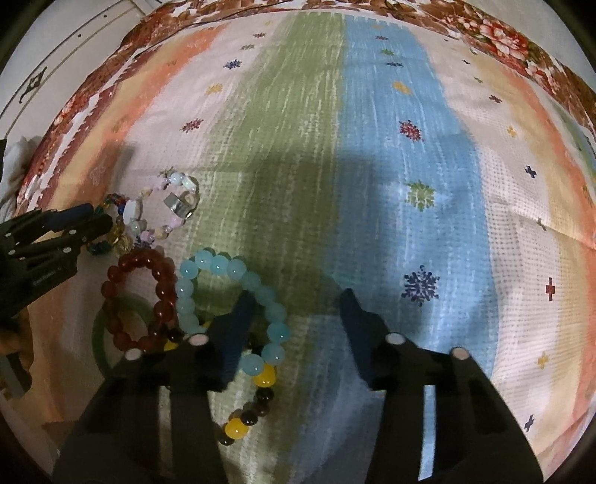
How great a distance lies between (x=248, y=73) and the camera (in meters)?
0.201

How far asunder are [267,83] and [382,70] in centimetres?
12.5

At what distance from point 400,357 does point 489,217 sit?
131 millimetres

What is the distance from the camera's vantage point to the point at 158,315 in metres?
0.114

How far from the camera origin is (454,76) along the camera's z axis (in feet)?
0.603

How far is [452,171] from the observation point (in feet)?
0.444

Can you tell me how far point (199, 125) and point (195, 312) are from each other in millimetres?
161

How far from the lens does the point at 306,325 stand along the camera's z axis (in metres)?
0.116

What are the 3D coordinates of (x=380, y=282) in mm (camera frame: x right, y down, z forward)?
(46, 23, 120)

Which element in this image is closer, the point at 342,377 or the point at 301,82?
the point at 342,377

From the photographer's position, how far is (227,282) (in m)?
0.127

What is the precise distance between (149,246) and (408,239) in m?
0.173

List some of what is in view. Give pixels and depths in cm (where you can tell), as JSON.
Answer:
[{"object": "red bracelet", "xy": [163, 286]}, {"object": "pale blue bracelet", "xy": [223, 266]}, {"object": "green bangle", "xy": [99, 331]}, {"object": "yellow-and-black bracelet", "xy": [260, 383]}, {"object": "silver ring", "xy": [174, 203]}, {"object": "cloth", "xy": [372, 148], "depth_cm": 14.8}]

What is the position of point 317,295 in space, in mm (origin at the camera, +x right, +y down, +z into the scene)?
(10, 30, 121)

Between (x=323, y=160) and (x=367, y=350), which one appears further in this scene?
(x=323, y=160)

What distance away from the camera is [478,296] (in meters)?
0.107

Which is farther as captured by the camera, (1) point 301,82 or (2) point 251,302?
(1) point 301,82

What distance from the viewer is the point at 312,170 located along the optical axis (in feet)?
0.483
